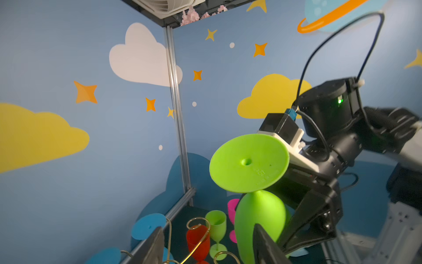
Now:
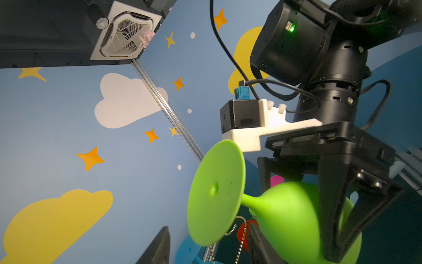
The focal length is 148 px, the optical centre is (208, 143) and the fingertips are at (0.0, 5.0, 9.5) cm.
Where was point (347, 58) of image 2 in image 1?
[350, 145]
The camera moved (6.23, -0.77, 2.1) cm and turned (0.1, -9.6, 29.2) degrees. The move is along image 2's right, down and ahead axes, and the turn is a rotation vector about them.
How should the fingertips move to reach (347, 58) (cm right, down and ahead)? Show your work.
Same point in image 1: (350, 145)
Lens distortion: small
Without the rotation = (350, 145) rotated by (-0.1, 9.6, -29.2) degrees = (384, 55)
Shift in x = 384 - 347 = 37 px
Pixels from centre = 384 - 208 = 176 px
Depth = (focal length · move right - pixels from centre · move ahead) / shift = (148 · 6.23 - 176 · 2.1) / 37 = (922.04 - 369.6) / 37 = 552.44 / 37 = 14.9 cm
Right of the camera ≈ 14.0 cm
Down from the camera ≈ -8.0 cm
From the fingertips = (right, down, depth) - fingertips = (14.0, -8.0, 14.9) - (0.0, 5.0, 9.5) = (14.0, -13.0, 5.4) cm
Between the fingers? no
